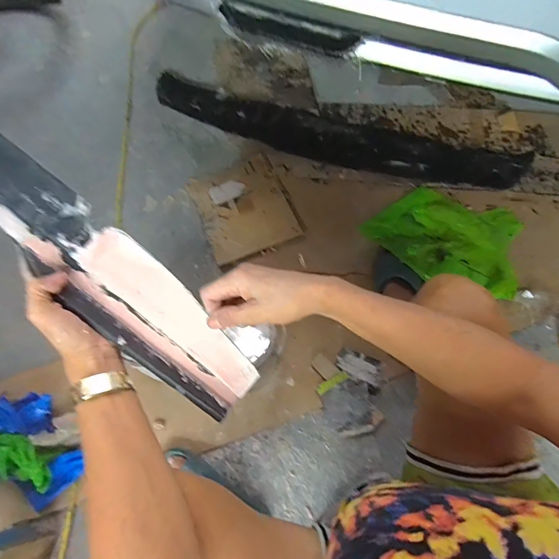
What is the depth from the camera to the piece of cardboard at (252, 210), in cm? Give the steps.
Edge pixels: (203, 223), (286, 190)
Physical size across the view ~ 26.2 cm
Size in the image = sqrt((286 - 203)**2 + (223 - 190)**2) = 89 px
Focal length ~ 360 px
Depth = focal length * physical size / size in the image = 360 * 26.2 / 89 = 106.0 cm
